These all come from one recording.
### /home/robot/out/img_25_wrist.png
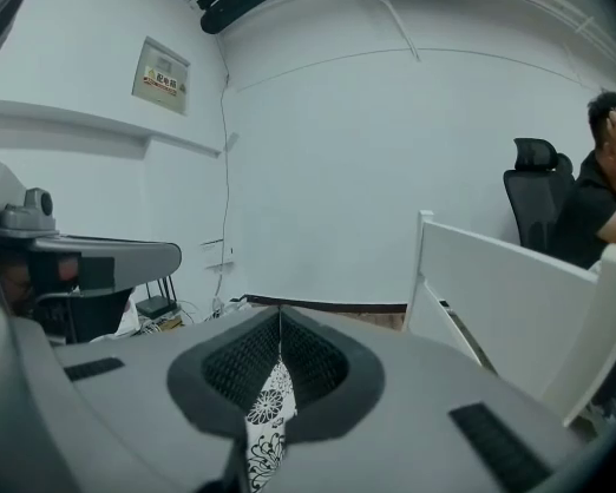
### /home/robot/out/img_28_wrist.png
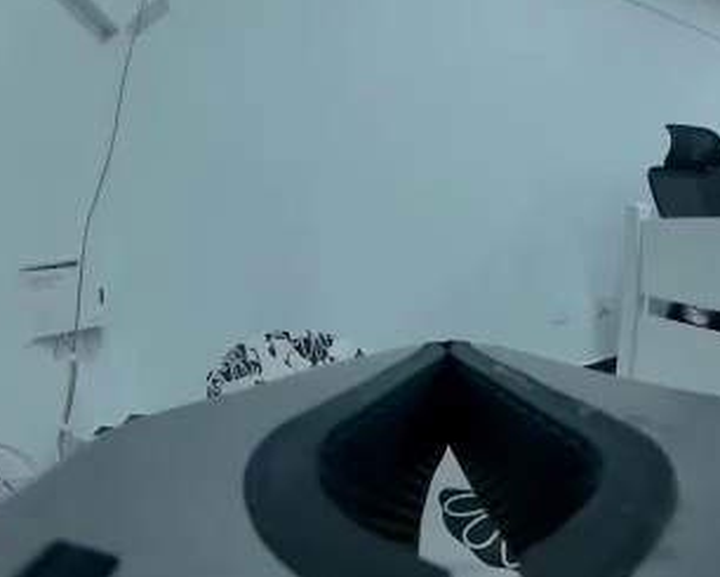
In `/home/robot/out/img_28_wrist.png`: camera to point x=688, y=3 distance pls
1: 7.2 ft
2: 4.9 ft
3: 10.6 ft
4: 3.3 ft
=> 4: 3.3 ft
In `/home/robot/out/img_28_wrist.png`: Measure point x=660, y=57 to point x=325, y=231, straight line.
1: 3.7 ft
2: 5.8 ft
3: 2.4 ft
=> 2: 5.8 ft
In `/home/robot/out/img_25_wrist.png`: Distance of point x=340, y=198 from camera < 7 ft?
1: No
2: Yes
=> 2: Yes
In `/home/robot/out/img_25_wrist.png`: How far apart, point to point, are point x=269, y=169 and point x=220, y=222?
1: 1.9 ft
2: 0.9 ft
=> 1: 1.9 ft
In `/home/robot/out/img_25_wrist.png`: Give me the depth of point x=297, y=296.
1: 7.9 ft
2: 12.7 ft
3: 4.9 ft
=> 3: 4.9 ft
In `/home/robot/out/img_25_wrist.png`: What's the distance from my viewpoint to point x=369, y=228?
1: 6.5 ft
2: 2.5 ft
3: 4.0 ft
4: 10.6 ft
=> 3: 4.0 ft
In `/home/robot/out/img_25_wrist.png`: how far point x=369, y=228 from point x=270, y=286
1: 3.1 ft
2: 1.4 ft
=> 1: 3.1 ft
